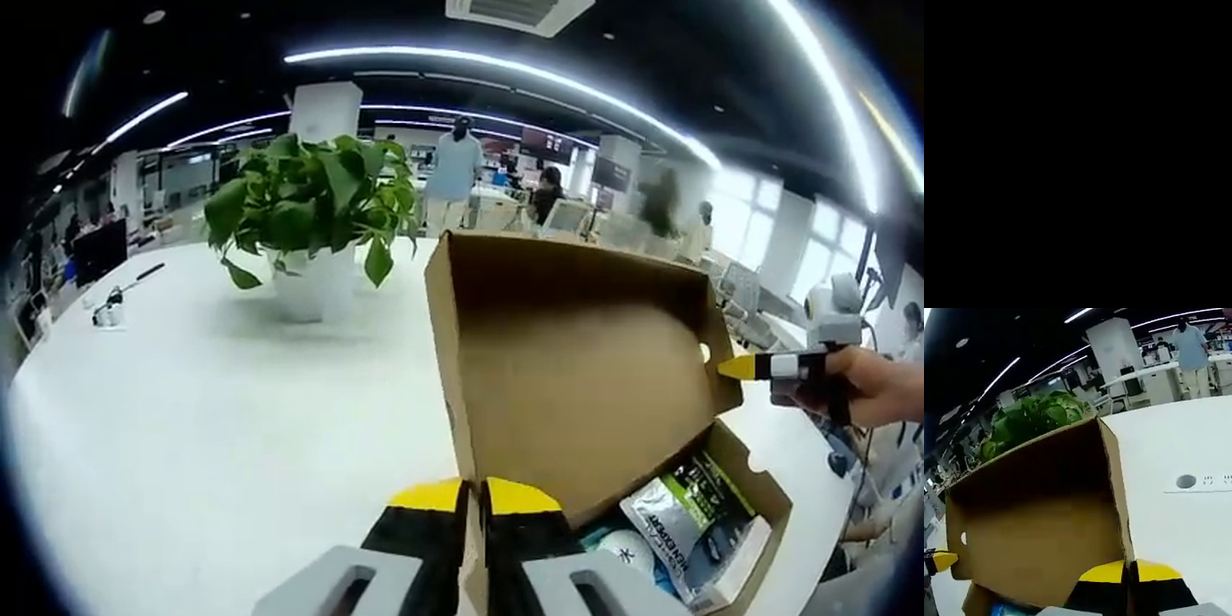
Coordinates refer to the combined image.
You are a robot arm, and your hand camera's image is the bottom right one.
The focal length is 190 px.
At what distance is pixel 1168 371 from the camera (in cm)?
247.2

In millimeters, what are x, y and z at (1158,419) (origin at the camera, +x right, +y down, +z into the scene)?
(294, -164, 652)

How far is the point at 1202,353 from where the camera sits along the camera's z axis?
171.4cm

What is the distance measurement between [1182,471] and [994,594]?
44.4 cm

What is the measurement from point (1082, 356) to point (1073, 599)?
621.7 cm

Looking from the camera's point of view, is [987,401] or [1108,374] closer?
[1108,374]

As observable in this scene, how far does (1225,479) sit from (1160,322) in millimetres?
6230

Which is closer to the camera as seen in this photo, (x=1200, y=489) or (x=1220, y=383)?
(x=1200, y=489)

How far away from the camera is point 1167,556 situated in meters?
0.220

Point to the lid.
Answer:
(1039, 527)

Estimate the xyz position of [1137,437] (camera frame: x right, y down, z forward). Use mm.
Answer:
(193, -81, 594)

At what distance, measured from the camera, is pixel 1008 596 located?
18.1 centimetres

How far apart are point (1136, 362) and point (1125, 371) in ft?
1.946

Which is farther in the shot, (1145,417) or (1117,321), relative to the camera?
(1117,321)

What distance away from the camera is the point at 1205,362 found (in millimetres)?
1781

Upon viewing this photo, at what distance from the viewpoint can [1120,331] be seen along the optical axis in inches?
172.20

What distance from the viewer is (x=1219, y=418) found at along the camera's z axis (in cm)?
46.0

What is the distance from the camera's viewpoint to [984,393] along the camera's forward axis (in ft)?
17.714
